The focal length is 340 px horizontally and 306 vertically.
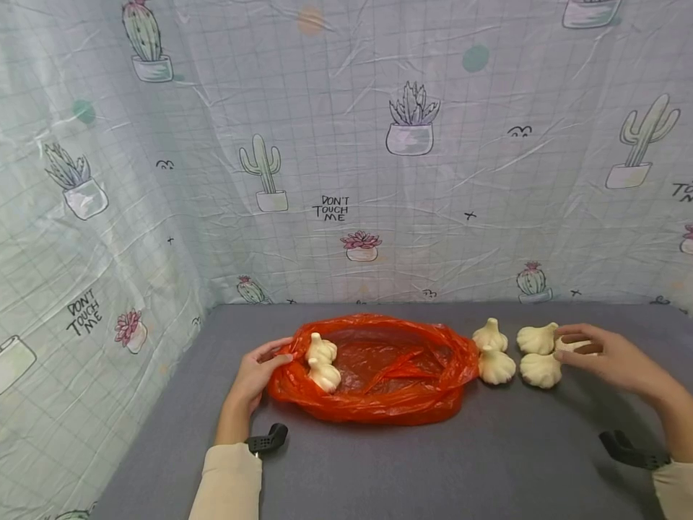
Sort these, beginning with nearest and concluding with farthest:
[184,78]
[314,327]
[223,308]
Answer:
[184,78] → [314,327] → [223,308]

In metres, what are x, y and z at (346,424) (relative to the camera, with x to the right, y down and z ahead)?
(0.000, 0.297, 0.550)

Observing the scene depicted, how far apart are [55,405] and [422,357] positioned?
55.9 centimetres

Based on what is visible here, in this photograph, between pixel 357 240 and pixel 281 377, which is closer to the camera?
pixel 281 377

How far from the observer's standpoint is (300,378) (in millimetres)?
551

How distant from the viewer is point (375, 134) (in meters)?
0.57

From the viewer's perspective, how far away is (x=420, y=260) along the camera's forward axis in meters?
0.71

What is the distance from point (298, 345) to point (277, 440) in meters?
0.18

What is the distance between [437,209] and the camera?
65.0cm

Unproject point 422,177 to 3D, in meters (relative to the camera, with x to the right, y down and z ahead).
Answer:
(0.135, -0.162, 0.611)

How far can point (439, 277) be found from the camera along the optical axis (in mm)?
740

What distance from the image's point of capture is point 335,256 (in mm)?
729

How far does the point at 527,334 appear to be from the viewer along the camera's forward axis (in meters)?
0.63

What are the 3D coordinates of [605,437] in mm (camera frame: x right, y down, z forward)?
(320, 243, 434)

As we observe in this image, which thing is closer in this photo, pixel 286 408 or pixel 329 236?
pixel 286 408

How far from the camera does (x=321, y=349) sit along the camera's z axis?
62.0 cm

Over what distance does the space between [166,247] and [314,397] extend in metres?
0.44

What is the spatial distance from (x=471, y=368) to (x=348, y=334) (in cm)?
24.0

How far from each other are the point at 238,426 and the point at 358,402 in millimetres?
181

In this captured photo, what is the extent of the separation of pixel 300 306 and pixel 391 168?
41.9 cm

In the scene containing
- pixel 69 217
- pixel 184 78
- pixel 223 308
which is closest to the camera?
pixel 69 217

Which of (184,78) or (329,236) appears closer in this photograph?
(184,78)

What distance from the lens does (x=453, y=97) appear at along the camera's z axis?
0.54 metres
